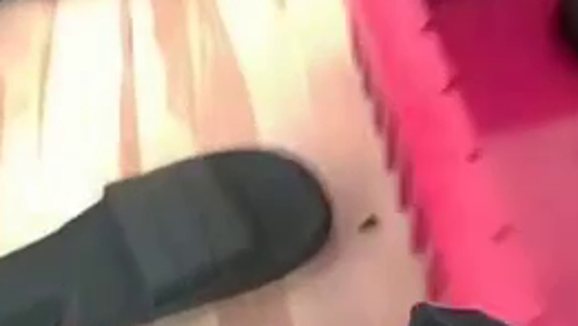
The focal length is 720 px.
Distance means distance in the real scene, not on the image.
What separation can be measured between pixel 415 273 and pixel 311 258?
0.209 feet

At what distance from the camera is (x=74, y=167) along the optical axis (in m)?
0.54

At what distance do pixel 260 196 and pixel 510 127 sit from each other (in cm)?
17.3

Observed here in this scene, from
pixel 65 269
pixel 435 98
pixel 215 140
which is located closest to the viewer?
pixel 435 98

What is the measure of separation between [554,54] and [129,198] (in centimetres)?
30.8

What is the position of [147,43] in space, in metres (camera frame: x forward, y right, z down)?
(0.605, -0.121, -0.102)

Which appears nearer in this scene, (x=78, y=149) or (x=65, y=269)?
(x=65, y=269)

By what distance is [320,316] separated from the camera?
1.475ft

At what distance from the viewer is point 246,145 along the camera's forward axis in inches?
20.90

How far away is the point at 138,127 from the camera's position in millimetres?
556

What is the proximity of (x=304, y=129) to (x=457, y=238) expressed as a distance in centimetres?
29.7

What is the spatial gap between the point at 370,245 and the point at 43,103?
30.0 centimetres

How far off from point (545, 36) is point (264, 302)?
27.2 centimetres

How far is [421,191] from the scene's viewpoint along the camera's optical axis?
255 mm

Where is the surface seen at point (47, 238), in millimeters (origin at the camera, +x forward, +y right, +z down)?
(477, -167, 52)

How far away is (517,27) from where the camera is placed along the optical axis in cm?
54.7

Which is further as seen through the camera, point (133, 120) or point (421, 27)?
point (133, 120)

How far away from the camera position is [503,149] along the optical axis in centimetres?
49.4

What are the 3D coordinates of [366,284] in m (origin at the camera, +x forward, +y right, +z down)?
(0.457, 0.046, 0.076)

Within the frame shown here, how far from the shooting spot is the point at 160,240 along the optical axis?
432mm

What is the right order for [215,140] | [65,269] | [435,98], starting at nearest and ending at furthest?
1. [435,98]
2. [65,269]
3. [215,140]

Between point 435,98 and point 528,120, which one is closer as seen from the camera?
point 435,98

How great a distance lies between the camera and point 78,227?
1.565ft
